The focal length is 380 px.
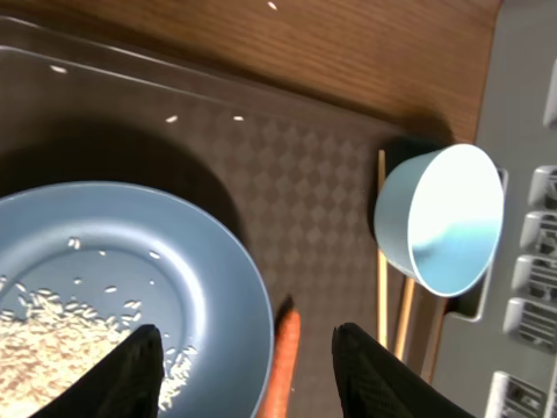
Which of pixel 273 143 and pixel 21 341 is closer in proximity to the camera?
pixel 21 341

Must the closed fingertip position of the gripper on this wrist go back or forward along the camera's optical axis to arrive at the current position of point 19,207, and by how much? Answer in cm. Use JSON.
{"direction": "forward", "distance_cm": 6.8}

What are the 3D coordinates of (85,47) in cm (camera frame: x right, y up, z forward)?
(-10.7, 8.9, 19.9)

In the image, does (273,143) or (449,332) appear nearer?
(273,143)

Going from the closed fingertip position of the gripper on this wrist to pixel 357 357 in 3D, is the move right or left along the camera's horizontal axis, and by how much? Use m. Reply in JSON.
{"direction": "right", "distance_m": 0.025}

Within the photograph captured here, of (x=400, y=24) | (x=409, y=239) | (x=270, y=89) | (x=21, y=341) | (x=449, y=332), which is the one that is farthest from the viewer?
(x=449, y=332)

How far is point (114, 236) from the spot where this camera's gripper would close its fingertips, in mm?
152

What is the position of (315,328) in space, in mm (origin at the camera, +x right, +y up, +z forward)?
(30, -99, 316)

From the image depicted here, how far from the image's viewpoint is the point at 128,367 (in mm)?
68

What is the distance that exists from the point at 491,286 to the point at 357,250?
0.142m

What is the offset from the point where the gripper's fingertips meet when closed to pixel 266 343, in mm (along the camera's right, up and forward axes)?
(1, -50, 139)

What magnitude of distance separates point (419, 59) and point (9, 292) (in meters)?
0.352

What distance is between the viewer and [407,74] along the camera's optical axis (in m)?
0.332

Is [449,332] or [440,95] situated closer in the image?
[440,95]

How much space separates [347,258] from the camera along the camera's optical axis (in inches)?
12.76

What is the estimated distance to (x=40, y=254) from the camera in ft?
0.653

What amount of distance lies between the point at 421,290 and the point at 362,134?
16.8 cm

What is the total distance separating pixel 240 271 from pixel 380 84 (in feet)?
0.650

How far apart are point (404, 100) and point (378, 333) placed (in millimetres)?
210

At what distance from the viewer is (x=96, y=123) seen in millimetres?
210

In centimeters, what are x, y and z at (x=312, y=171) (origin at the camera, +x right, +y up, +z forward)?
(2.6, 2.9, 29.3)

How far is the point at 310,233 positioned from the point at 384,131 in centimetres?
10.8

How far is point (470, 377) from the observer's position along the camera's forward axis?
1.232 feet

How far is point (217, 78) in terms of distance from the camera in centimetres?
24.1

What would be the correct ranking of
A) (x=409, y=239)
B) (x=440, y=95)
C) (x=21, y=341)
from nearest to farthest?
(x=21, y=341)
(x=409, y=239)
(x=440, y=95)

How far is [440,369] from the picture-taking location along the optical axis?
40.1 cm

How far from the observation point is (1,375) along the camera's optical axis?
191 millimetres
